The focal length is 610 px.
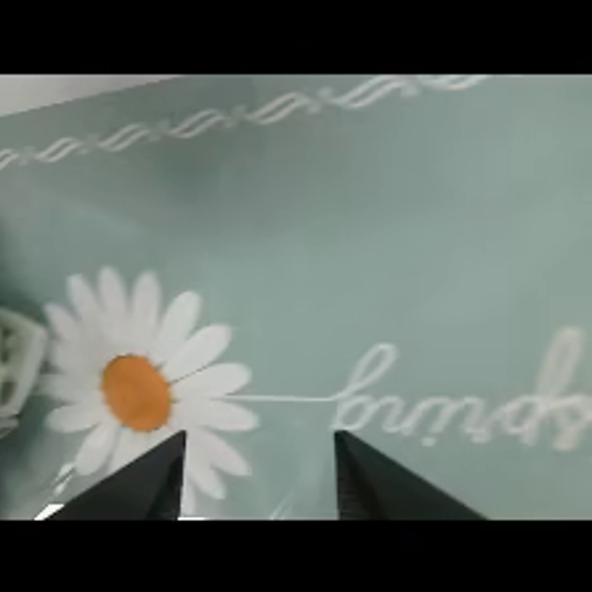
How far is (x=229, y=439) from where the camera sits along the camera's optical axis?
0.281 m

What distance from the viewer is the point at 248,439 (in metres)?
0.278

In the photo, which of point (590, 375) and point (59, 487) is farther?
point (59, 487)

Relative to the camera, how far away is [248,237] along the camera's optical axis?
0.258 m

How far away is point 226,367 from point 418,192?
112mm

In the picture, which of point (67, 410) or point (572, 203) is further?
point (67, 410)

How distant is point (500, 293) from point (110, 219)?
17.1 cm

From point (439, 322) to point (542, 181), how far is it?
0.061 metres

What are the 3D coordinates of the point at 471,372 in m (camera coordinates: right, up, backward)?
(0.068, -0.030, -0.240)

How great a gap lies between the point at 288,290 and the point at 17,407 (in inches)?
6.35

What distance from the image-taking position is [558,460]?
0.236m

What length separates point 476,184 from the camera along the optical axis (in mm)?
226

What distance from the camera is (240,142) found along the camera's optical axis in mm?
251

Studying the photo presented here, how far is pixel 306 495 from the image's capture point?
10.85 inches

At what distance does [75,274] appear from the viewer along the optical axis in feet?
0.951

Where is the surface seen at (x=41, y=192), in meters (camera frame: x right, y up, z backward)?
(-0.122, 0.050, -0.287)

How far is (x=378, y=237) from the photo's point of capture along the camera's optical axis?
0.790 feet

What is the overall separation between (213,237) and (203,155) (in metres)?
0.035

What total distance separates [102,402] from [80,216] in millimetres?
93

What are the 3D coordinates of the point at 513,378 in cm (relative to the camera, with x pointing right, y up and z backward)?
(8.2, -3.1, -23.5)
